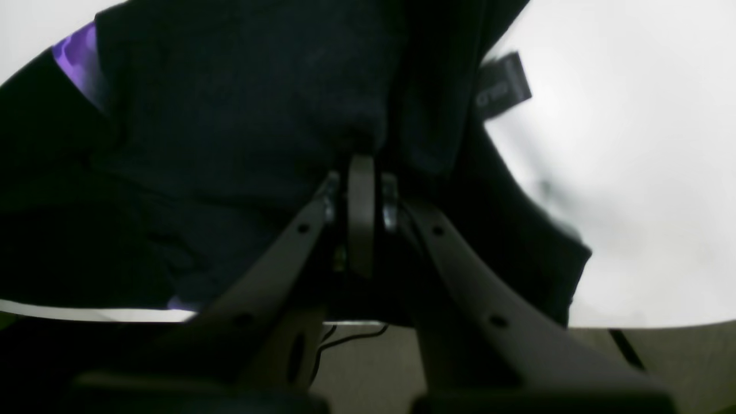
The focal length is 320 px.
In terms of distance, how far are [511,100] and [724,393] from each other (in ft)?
4.217

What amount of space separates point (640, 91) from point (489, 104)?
0.059m

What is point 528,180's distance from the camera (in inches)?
5.65

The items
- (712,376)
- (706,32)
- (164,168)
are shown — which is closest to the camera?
(706,32)

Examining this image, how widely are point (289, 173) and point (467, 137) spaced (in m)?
0.082

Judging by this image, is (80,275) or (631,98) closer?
(631,98)

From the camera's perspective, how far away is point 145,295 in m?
0.189

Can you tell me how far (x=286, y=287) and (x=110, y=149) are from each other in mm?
156

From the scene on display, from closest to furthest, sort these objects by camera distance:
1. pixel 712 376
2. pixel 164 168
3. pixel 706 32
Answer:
pixel 706 32 → pixel 164 168 → pixel 712 376

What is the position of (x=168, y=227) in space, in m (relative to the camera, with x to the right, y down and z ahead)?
(-0.109, 0.011, 0.171)

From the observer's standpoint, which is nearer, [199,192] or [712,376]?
[199,192]

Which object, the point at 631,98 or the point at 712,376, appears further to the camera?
the point at 712,376

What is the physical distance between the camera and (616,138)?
132 millimetres

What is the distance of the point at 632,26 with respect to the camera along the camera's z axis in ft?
0.390

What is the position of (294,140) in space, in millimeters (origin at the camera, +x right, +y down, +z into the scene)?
(-34, -31, 143)

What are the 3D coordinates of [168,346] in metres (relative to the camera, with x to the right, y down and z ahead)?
(-0.033, 0.023, 0.051)

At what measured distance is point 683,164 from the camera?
5.06 inches

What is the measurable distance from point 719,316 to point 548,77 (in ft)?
0.450

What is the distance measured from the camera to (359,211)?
9.5 centimetres

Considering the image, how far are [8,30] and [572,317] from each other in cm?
36.5

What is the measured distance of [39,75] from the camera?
173mm

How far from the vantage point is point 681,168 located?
12.9 centimetres

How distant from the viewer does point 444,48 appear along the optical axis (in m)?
0.120
